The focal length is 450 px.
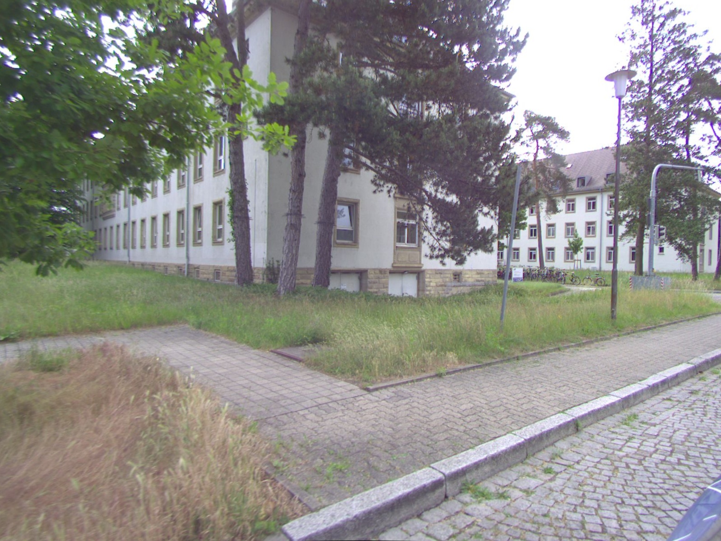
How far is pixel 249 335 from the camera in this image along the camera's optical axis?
7339 millimetres

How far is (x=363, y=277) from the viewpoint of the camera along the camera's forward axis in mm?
22217

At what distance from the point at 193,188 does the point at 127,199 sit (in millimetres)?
15679

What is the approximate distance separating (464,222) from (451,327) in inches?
378

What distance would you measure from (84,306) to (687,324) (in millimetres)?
14153

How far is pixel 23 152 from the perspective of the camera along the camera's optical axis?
2840mm

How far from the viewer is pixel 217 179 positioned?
74.4 ft

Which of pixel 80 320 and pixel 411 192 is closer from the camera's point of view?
pixel 80 320

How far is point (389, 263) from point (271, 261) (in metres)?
6.82

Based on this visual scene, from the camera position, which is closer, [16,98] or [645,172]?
[16,98]

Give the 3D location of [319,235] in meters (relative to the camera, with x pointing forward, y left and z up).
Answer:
(15.79, 1.43, 1.19)

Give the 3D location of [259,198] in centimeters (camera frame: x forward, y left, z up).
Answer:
(1905, 430, 297)

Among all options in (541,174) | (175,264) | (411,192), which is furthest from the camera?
(541,174)

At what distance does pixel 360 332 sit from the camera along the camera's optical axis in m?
6.75

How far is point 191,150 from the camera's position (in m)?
3.95

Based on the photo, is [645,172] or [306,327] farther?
[645,172]

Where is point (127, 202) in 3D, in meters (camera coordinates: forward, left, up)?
(37.32, 19.39, 5.44)

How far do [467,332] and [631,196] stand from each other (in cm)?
3473

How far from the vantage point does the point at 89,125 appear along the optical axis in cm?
351

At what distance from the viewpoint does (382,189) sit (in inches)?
889

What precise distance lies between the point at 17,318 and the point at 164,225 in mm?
23468

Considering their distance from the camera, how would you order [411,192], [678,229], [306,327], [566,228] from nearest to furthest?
[306,327], [411,192], [678,229], [566,228]

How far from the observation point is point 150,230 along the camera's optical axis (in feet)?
106
